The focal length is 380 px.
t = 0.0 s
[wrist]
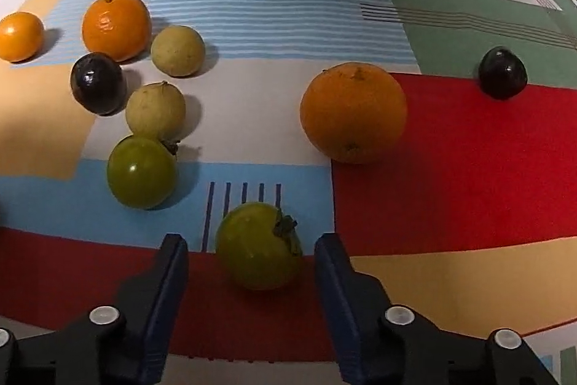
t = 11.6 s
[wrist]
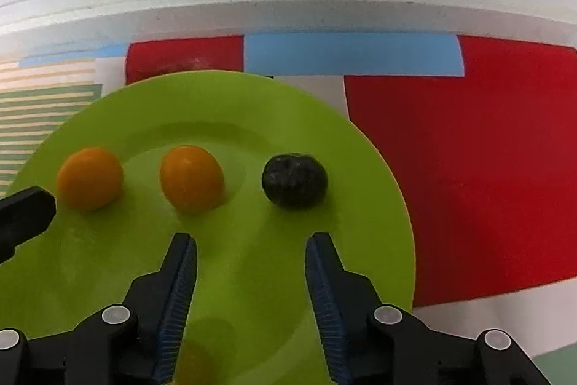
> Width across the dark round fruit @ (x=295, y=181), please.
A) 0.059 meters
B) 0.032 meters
B)
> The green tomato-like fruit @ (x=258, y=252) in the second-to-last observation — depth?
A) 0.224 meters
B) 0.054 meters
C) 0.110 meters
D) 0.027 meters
C)
